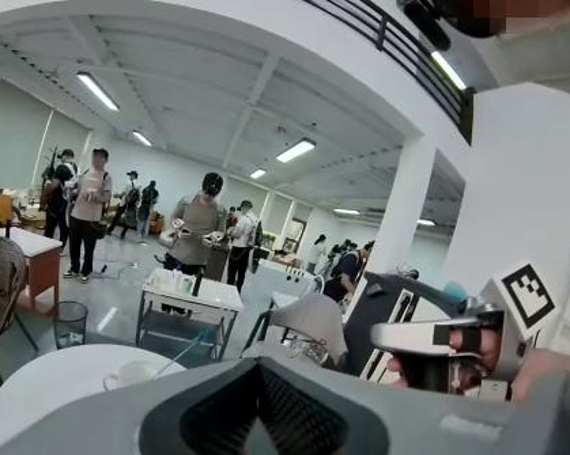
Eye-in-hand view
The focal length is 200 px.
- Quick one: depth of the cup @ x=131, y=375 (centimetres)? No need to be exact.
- The depth is 26 cm.
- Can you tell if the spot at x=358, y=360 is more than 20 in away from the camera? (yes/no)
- Yes.
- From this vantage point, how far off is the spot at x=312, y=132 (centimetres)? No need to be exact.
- Looks like 290 cm.
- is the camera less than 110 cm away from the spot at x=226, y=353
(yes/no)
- No.
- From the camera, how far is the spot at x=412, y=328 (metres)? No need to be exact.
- 0.16 m or so.
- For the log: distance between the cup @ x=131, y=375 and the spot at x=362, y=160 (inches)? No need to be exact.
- ~147 in
